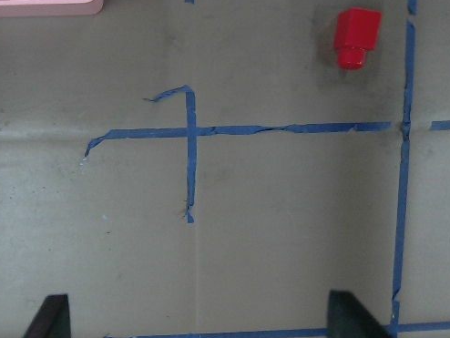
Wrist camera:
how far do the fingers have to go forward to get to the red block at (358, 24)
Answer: 11.1 inches
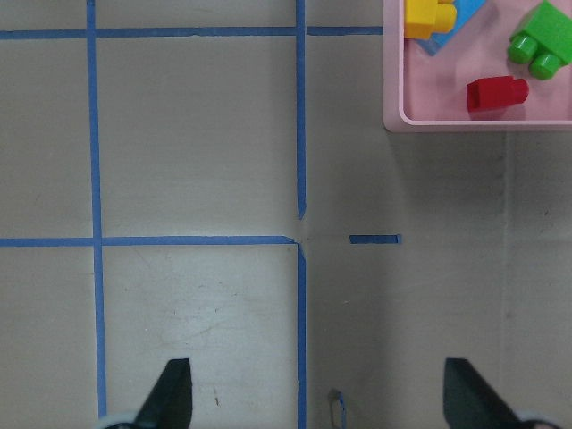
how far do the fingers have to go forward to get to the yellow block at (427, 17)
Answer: 10.8 inches
